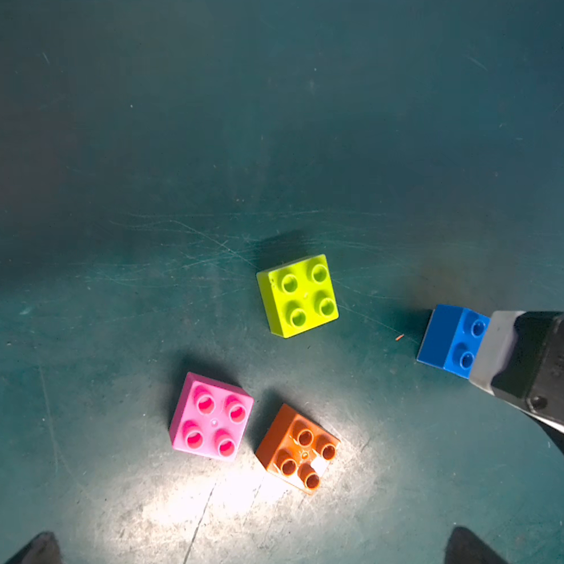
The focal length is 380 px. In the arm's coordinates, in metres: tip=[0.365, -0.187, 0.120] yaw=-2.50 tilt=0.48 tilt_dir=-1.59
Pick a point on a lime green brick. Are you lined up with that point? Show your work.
Lime green brick: pixel (298, 295)
Where the gripper would land: (199, 401)
Offset right in the picture ≈ 0.050 m
Offset up in the picture ≈ 0.044 m
Picture right, in the arm's axes = (cos(yaw), sin(yaw)) = (cos(-2.50), sin(-2.50)) = (-0.801, -0.598)
Picture up, in the arm's axes = (-sin(yaw), cos(yaw)) = (0.598, -0.801)
Move = offset right × picture right + offset up × picture up = 0.050 × (-0.801, -0.598) + 0.044 × (0.598, -0.801) = (-0.014, -0.065) m
Goal = tip + move = (0.365, -0.187) + (-0.014, -0.065) = (0.351, -0.252) m
Distance to move = √((-0.014)² + (-0.065)²) = 0.066 m
Lined up (within 0.02 m)? 0.066 ≥ 0.02, so no
